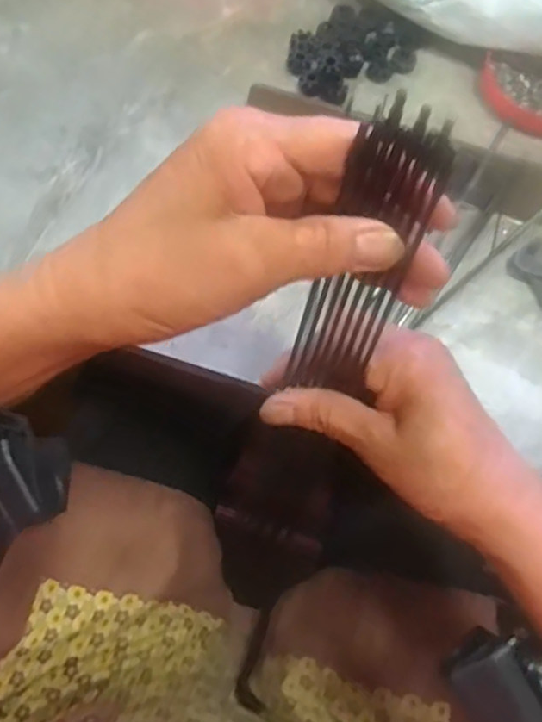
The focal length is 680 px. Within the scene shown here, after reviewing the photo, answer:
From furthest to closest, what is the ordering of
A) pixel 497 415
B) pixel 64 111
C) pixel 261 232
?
1. pixel 64 111
2. pixel 497 415
3. pixel 261 232

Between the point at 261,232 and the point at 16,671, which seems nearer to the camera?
the point at 261,232

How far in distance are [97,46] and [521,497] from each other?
424mm

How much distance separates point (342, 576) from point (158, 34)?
430mm

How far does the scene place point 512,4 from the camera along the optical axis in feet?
1.457

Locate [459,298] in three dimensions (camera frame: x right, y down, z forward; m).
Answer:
(0.120, -0.041, 0.429)

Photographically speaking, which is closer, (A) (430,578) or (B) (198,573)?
(A) (430,578)

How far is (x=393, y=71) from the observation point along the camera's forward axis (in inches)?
19.07

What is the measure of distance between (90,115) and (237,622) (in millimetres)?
478

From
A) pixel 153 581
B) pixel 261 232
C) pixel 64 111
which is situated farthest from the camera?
pixel 153 581

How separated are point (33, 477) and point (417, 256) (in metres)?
0.165

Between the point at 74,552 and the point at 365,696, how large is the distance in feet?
0.741

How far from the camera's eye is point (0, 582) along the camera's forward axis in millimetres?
526

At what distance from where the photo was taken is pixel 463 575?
0.471 metres

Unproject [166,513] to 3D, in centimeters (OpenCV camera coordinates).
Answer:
(-7.8, 11.1, 53.4)

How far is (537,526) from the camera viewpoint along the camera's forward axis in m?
0.308

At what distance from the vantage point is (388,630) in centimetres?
49.4

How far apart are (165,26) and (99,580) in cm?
42.0

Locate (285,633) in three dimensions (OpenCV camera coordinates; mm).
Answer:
(11, 197, 541)

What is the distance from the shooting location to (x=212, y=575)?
563 millimetres

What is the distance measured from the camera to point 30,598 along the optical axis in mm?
516

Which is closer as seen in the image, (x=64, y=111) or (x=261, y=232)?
(x=261, y=232)

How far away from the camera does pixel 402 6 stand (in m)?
0.469
